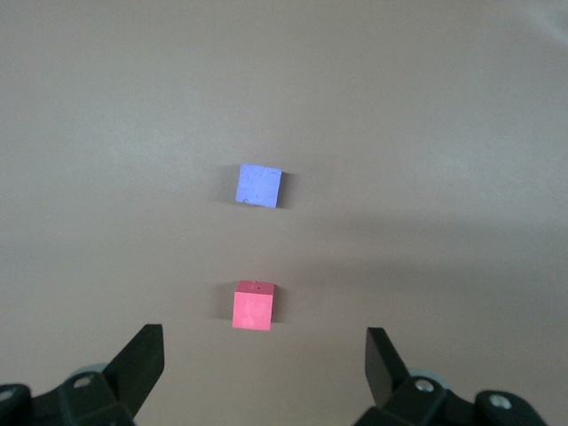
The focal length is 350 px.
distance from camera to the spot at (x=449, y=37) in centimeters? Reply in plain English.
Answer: 55.4 centimeters.
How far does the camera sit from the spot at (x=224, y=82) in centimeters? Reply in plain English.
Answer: Roughly 55.6 centimeters.
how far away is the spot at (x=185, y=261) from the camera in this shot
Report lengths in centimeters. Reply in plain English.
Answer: The camera is 58.7 centimeters from the spot at (x=185, y=261).
